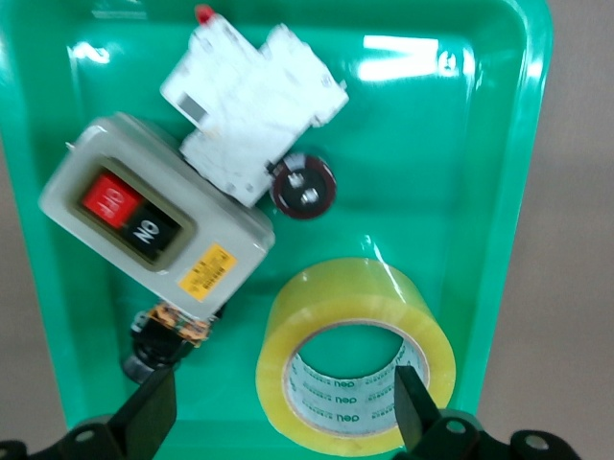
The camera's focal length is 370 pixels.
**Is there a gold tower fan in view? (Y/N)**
N

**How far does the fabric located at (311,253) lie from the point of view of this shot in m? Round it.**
not in frame

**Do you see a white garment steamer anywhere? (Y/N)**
N

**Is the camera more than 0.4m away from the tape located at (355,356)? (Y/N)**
N

